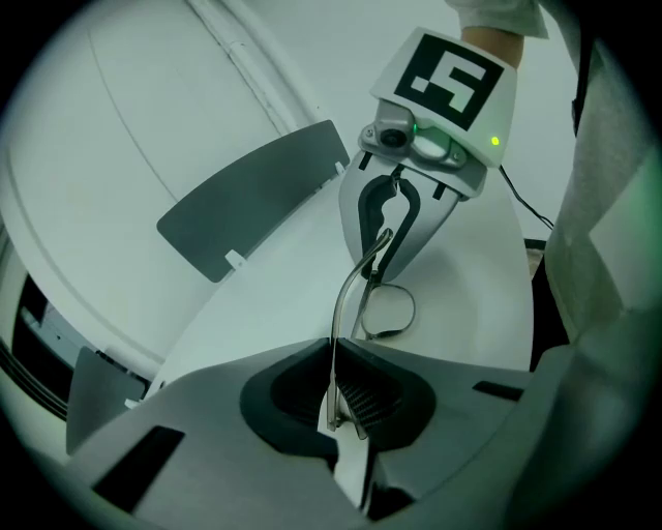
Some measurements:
- What depth does the camera see the spot at (209, 165) at?
- Around 42.0 centimetres
- What's the camera depth reading for the round lens at (389, 310)?
- Around 15.2 centimetres
- Please compare the spot at (340, 347) and the spot at (275, 300) and say which is nearer to the camera.
- The spot at (340, 347)
